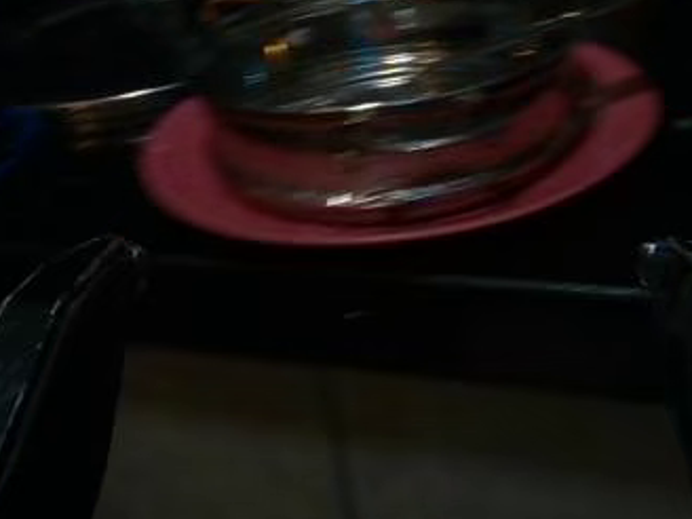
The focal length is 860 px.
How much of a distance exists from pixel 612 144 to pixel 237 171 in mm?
141

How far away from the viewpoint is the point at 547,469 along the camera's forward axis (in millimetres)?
350

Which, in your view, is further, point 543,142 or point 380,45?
point 380,45

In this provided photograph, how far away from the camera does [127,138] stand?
0.423m

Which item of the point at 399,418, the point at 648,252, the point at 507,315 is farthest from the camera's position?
the point at 399,418

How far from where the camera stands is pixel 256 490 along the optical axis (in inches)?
16.69

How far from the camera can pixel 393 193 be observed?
29.8 cm

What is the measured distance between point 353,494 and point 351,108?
0.193 m

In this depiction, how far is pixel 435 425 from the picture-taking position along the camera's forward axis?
0.357 metres

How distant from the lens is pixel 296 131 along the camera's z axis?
0.991 ft

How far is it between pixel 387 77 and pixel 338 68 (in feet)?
0.078

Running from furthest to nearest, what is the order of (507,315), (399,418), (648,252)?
1. (399,418)
2. (507,315)
3. (648,252)

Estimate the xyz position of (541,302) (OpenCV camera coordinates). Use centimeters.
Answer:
(6.1, 1.3, 27.4)

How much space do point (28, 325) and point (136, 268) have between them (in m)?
0.021

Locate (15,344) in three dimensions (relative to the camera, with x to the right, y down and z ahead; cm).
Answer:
(-3.0, 0.8, 8.0)

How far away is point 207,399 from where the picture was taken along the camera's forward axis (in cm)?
39.7

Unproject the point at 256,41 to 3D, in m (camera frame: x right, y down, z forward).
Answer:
(-0.040, -0.097, 0.371)

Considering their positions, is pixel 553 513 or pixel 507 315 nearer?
pixel 507 315

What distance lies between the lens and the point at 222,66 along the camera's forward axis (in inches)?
13.69

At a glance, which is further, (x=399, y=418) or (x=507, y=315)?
(x=399, y=418)

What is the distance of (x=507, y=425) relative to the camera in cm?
34.3

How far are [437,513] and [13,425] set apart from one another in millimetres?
339

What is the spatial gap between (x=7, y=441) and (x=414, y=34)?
1.109 feet
